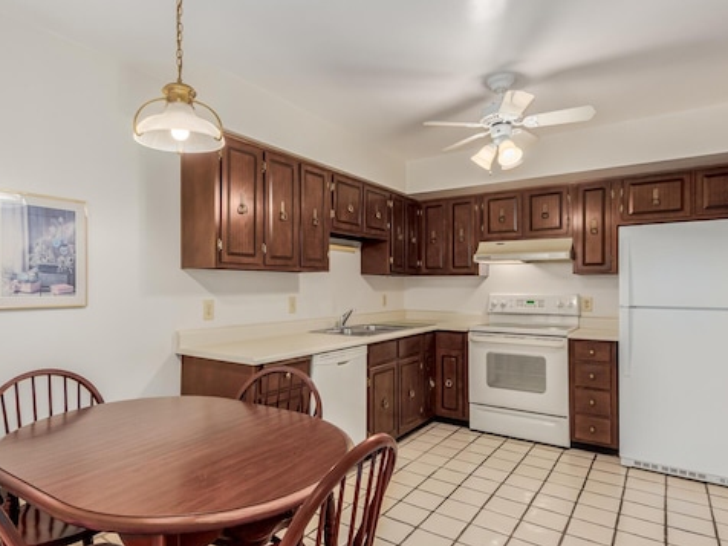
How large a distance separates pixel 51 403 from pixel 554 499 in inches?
107

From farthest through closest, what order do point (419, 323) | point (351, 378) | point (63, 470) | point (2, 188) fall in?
point (419, 323)
point (351, 378)
point (2, 188)
point (63, 470)

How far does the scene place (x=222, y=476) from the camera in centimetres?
116

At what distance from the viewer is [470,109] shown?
3307 millimetres

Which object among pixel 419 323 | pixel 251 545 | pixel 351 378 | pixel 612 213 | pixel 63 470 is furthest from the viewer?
pixel 419 323

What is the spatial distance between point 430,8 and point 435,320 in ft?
10.5

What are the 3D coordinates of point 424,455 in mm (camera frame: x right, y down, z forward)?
(430, 1336, 3436)

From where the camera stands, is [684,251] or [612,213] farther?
[612,213]

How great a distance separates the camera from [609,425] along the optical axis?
354cm

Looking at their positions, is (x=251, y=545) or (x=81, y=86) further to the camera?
(x=81, y=86)

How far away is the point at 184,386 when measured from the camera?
2629mm

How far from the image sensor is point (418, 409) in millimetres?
3990

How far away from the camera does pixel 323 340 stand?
312 centimetres

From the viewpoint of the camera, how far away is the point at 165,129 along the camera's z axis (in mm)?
1503

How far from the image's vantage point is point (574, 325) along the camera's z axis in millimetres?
4177

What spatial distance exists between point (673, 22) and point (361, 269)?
8.85ft

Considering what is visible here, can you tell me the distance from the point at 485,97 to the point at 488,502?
2.46m

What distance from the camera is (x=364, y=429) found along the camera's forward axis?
10.5ft

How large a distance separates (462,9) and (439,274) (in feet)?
8.93

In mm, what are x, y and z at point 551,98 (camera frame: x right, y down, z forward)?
(1189, -1118, 3186)

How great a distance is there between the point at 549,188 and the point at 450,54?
6.37ft

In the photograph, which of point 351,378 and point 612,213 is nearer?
point 351,378

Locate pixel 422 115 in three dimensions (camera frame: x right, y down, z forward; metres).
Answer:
(0.40, -1.11, 3.41)
